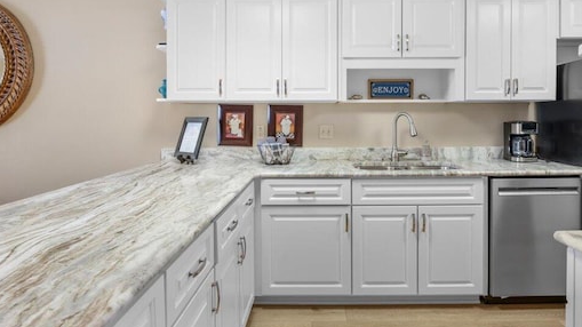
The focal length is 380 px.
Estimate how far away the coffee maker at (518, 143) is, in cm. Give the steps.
Edges: (520, 120), (520, 161)
Real size ~ 31.1 cm
Size in pixels = 161 - 120 = 41 px
Depth = focal length * real size / size in pixels = 380 * 31.1 / 41 = 288.2 cm
